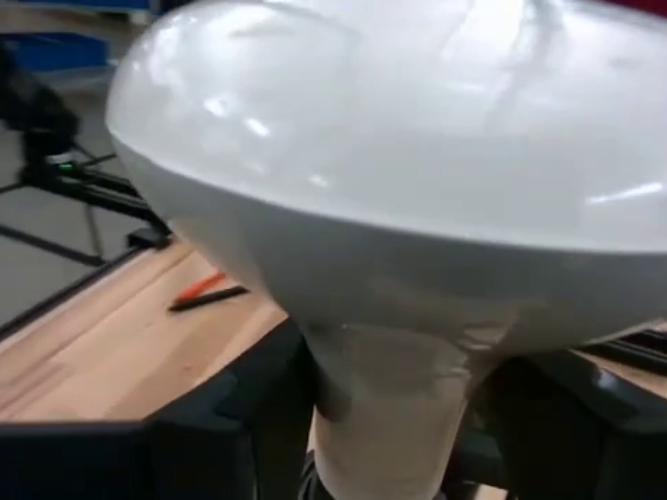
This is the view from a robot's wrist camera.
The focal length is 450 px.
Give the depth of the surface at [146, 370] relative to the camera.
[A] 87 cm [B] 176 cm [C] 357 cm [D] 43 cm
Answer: [D]
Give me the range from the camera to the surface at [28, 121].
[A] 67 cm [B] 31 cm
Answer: [A]
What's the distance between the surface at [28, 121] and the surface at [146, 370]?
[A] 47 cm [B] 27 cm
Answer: [A]
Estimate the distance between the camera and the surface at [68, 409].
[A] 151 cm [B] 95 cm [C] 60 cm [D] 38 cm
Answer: [D]
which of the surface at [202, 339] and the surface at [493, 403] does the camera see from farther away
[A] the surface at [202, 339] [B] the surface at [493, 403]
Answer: [A]
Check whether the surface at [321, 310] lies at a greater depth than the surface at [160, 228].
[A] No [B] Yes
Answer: [A]
